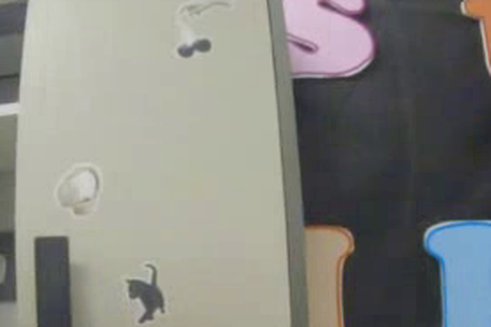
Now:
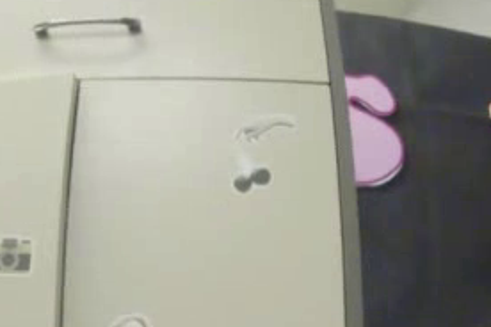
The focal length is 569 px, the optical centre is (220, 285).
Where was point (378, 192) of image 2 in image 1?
[349, 82]
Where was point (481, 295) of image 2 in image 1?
[462, 178]
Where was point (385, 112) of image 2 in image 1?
[354, 11]
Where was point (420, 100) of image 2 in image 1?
[390, 0]
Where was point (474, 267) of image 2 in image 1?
[453, 154]
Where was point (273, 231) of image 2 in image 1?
[210, 99]
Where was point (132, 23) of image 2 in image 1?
out of view
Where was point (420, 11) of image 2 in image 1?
out of view
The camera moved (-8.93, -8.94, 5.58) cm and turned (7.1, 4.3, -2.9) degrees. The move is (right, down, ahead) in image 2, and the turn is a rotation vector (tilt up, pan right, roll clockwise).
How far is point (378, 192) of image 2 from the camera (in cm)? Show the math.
In image 1: (349, 82)
Lens distortion: too large to triangulate
Depth by eye ≈ 91.3 cm
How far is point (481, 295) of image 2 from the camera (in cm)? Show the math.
In image 1: (462, 178)
Lens distortion: too large to triangulate
Depth by eye ≈ 90.5 cm
